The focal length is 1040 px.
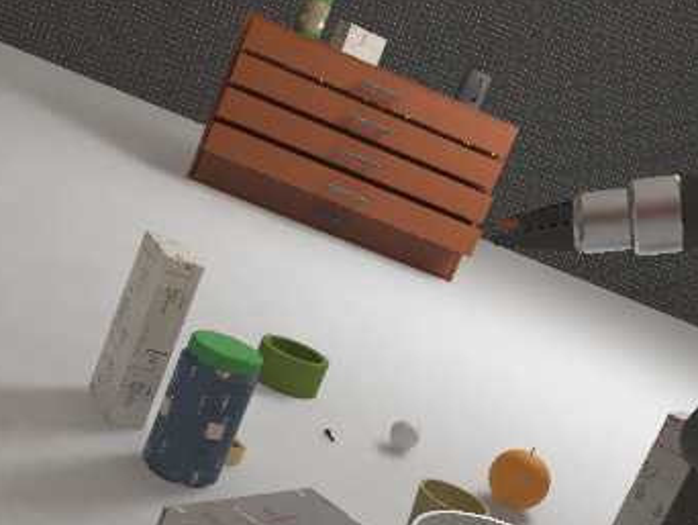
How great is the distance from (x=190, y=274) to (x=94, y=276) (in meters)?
0.545

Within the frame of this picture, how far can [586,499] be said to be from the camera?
140.3 cm

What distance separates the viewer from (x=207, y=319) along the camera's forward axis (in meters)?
1.511

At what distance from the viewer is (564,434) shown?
1716mm

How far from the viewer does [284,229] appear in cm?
260.0

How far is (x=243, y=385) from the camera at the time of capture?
0.922 m

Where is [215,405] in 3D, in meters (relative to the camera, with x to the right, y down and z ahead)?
(-0.119, 0.127, 0.915)

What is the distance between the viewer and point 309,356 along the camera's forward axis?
1.387 m

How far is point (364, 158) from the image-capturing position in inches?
104.70

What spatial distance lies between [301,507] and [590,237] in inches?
14.55

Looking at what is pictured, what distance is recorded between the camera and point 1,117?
2497mm

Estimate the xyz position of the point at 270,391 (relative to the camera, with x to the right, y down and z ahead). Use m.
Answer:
(-0.099, 0.163, 1.306)

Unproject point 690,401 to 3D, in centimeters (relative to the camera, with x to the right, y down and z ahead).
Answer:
(86.2, 35.0, 259.4)

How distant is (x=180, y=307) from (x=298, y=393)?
0.360 m

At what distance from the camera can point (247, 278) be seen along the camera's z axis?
6.190 feet
